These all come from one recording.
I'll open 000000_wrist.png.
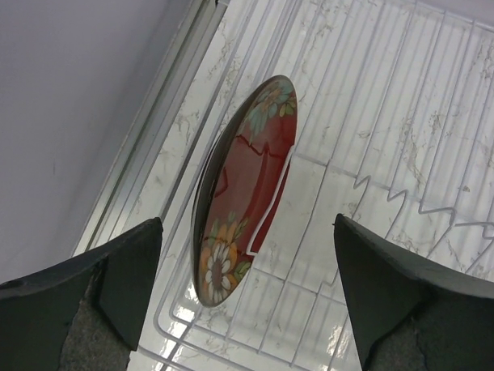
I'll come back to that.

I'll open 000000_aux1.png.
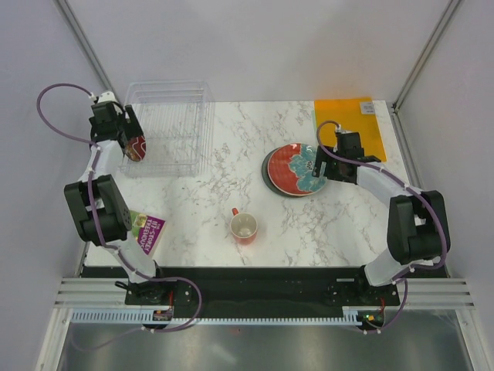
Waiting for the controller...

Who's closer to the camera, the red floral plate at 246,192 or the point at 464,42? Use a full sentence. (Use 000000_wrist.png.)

Between the red floral plate at 246,192 and the point at 464,42, the one more in the foreground is the red floral plate at 246,192.

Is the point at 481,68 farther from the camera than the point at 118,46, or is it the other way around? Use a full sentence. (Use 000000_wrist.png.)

Comparing how far the point at 481,68 and the point at 118,46 are from the camera, the farther is the point at 481,68.

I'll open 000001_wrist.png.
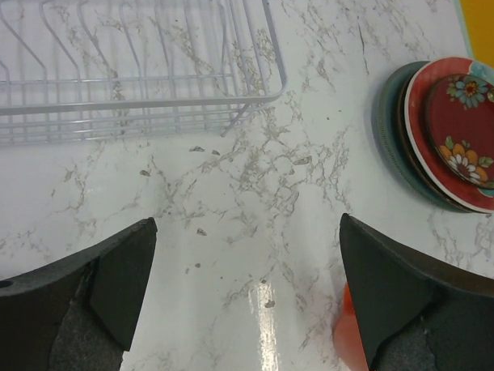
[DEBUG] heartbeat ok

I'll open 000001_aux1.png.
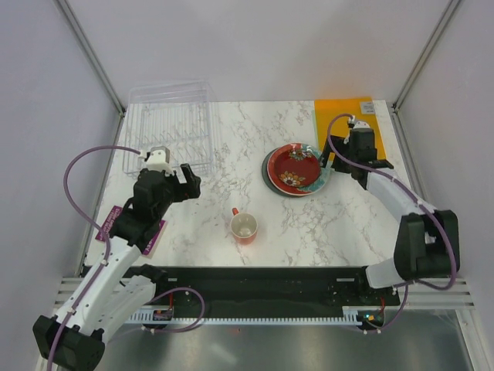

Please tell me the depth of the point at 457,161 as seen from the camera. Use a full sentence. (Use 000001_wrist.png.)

Along the camera's viewing axis, the point at 457,161 is 389 mm out.

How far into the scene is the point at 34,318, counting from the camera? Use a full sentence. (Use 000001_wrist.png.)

The z-distance from the camera to the point at 34,318 is 67 mm.

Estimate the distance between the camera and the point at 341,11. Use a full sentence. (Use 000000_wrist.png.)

Relative to the camera, the point at 341,11 sits at a depth of 329 mm.

